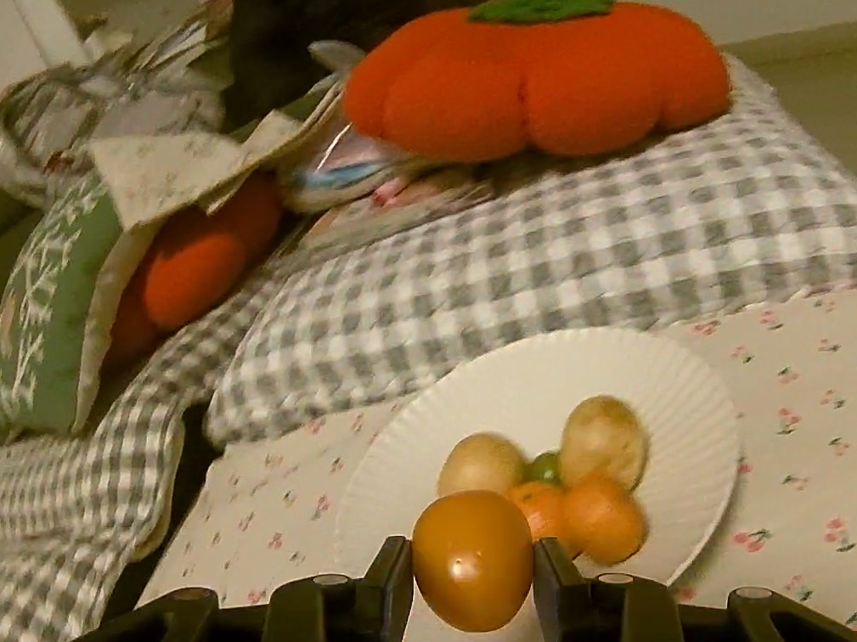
What's the minimum gripper opening that fits around the small orange round fruit at [606, 520], in m? Digits only.
0.029
Distance of the small orange round fruit at [606, 520] from the lens, in m? Digits only.
0.250
Out of the green pillow at [73, 272] and the white plate, which one is the farther away?
green pillow
